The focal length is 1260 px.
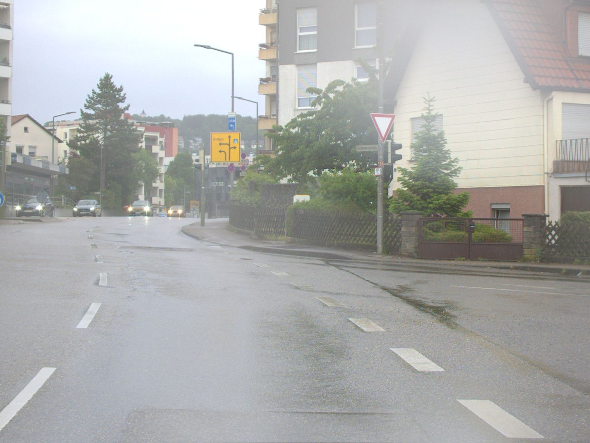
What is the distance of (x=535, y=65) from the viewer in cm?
3255

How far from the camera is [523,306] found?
1752cm

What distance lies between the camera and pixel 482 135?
1388 inches

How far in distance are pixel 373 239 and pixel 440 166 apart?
2.57 m

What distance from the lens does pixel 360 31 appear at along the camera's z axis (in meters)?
63.1

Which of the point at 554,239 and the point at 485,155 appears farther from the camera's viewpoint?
the point at 485,155

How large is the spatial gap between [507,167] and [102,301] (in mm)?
19638

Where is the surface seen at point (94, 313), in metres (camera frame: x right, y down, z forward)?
(-2.38, 1.09, 15.06)

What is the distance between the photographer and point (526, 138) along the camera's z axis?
33.6 m

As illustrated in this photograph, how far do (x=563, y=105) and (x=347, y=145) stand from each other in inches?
443

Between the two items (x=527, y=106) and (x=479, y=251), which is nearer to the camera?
(x=479, y=251)

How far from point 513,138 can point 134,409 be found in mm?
26350

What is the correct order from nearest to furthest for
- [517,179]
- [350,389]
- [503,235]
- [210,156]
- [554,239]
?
[350,389] → [554,239] → [503,235] → [517,179] → [210,156]

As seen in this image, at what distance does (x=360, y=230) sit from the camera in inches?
1308

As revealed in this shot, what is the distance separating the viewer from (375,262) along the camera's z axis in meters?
28.3

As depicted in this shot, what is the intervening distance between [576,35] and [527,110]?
2.38 metres

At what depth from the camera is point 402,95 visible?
38.8 m

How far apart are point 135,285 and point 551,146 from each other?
16226mm

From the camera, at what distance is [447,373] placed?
10981 mm

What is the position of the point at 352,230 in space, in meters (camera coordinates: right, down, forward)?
(1.51, 0.23, 33.32)

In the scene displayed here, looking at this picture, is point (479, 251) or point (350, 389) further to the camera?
point (479, 251)

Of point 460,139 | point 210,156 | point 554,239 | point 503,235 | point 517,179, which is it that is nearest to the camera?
point 554,239

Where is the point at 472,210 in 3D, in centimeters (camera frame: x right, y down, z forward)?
(449, -26, 3189)
